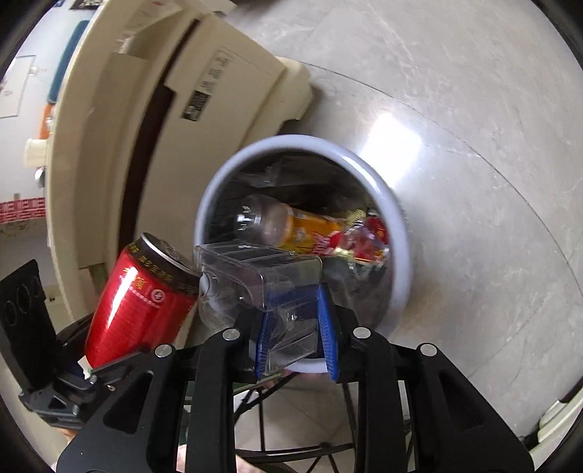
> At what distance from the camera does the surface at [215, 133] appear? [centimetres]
32.4 centimetres from the camera.
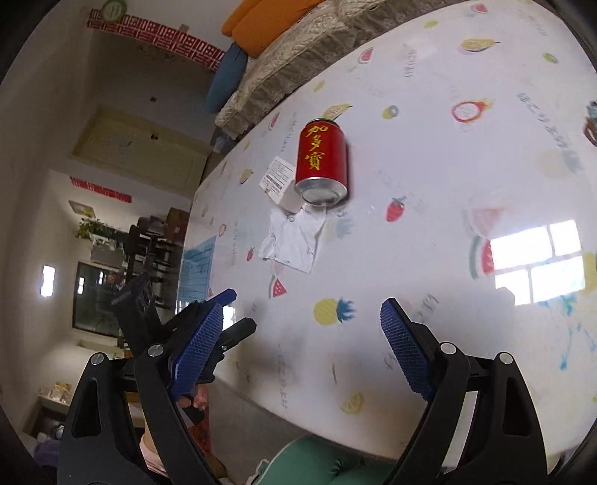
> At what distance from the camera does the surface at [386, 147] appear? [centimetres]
25.7 centimetres from the camera.
